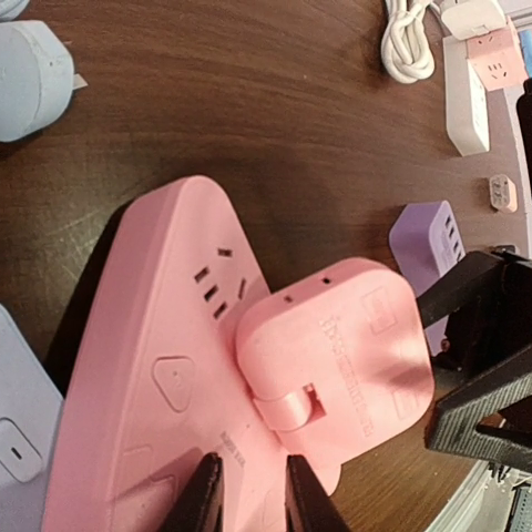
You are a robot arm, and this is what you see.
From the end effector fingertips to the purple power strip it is 184 mm.
